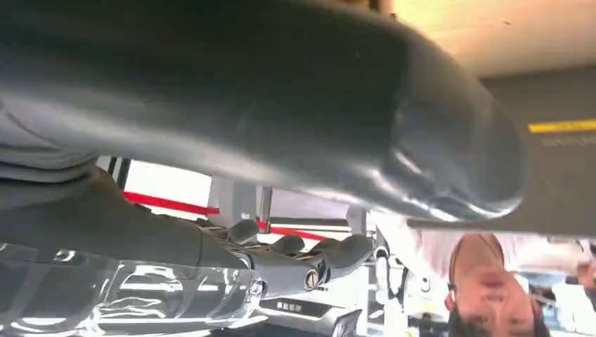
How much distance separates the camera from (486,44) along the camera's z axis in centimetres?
38.3

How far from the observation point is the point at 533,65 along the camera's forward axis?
0.42 m

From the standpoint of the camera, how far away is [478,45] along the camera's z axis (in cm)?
38.7

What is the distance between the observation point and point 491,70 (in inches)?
17.20
